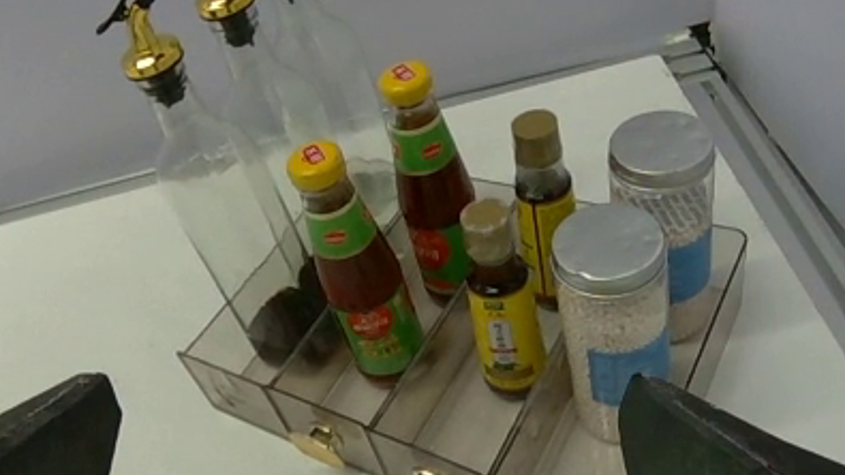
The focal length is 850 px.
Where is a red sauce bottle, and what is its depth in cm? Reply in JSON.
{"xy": [435, 185], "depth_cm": 54.5}
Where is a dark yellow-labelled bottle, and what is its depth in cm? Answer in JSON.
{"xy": [510, 347], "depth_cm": 51.7}
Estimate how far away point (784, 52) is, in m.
0.67
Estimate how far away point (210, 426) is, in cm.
60.9
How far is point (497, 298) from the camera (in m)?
0.49
